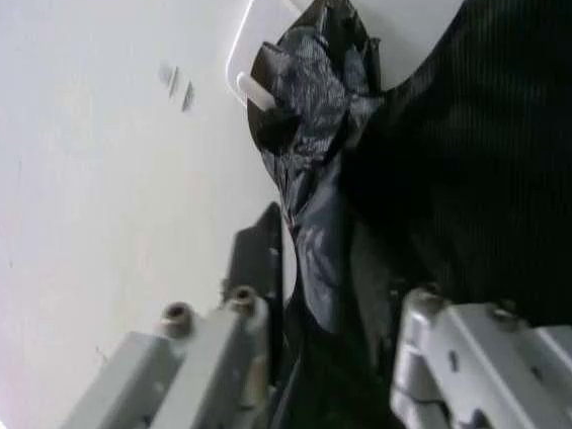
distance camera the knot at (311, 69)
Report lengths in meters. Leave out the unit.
0.134
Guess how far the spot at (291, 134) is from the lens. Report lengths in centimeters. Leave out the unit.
14.0
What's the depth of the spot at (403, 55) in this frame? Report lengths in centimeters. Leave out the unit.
15.5
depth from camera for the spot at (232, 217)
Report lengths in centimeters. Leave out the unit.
23.0
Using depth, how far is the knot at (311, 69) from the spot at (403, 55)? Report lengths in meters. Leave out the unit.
0.051
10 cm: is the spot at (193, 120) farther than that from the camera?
Yep
